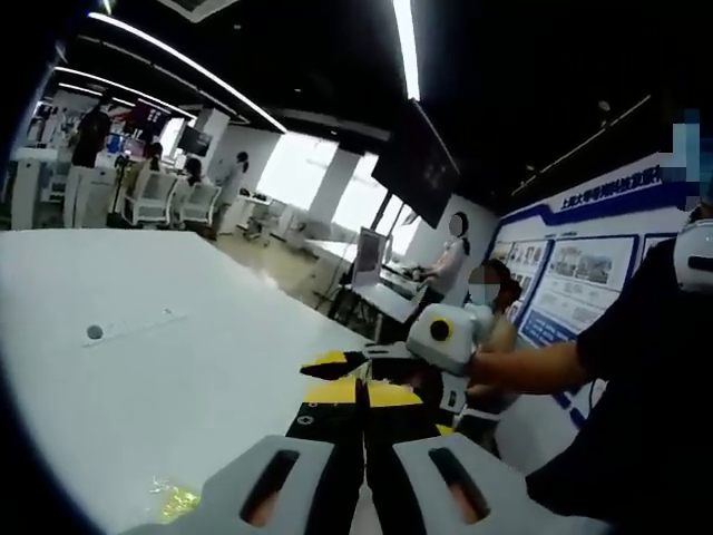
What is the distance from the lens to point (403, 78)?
168.6 centimetres

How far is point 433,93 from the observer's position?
2.058 meters

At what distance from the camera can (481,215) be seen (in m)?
4.345

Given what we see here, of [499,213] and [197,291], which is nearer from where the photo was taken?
[197,291]

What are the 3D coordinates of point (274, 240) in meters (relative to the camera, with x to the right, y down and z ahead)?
(-2.009, -0.640, 5.223)

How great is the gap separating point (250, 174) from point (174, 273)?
5669mm

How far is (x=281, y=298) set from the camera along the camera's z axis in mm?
811

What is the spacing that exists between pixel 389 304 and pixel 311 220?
439.1cm

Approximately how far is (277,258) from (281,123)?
3328 mm

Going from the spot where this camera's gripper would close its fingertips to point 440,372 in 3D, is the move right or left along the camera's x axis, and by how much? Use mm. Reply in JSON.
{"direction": "right", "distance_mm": 88}

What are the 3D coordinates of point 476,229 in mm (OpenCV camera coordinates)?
(2357, -790, 4381)

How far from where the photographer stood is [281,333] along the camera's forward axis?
0.599 meters

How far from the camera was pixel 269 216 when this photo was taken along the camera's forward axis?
449.0 centimetres

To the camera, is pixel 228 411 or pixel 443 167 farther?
pixel 443 167

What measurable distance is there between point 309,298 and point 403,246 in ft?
7.751

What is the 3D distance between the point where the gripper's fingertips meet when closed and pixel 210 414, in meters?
0.326

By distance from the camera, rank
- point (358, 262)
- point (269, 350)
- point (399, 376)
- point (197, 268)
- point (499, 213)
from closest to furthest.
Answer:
point (399, 376) < point (269, 350) < point (197, 268) < point (358, 262) < point (499, 213)

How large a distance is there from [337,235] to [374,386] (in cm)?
489.8

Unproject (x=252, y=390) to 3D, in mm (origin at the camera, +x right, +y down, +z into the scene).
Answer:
(-203, 229, 364)

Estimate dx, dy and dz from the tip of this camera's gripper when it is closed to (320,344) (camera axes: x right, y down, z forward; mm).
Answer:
(-113, 168, 514)

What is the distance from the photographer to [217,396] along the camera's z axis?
1.000 feet

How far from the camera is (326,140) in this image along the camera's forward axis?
4.989 meters

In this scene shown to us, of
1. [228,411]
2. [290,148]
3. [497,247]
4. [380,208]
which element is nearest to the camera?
[228,411]

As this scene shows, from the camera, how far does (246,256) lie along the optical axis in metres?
3.411

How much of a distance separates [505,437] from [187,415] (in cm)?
213.4

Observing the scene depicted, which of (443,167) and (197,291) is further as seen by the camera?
(443,167)

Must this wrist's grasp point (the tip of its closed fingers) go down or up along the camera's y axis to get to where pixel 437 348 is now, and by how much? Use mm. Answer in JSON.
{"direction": "down", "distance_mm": 34}
